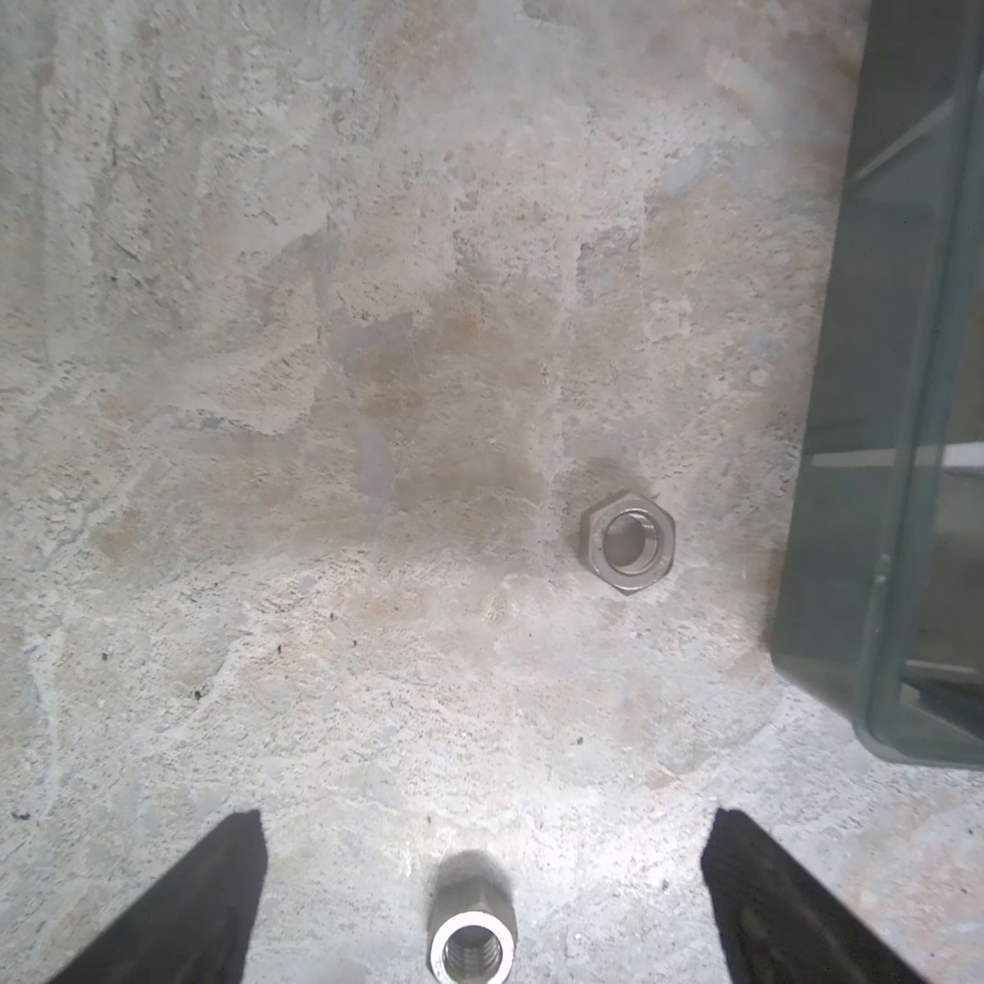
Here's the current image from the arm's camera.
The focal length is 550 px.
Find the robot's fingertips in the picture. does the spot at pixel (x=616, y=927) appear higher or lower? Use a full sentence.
In the picture, the spot at pixel (x=616, y=927) appears lower than the robot's fingertips.
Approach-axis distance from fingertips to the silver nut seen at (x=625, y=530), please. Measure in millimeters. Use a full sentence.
Measured along the approach axis, the fingertips are short of the silver nut seen at (x=625, y=530) by 79 millimeters.
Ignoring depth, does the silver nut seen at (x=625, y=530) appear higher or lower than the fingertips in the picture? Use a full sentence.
The silver nut seen at (x=625, y=530) is higher in the picture.
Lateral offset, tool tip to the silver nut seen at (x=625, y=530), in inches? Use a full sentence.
Measured sideways from the fingers, the position of the silver nut seen at (x=625, y=530) is 1.6 inches to the right.
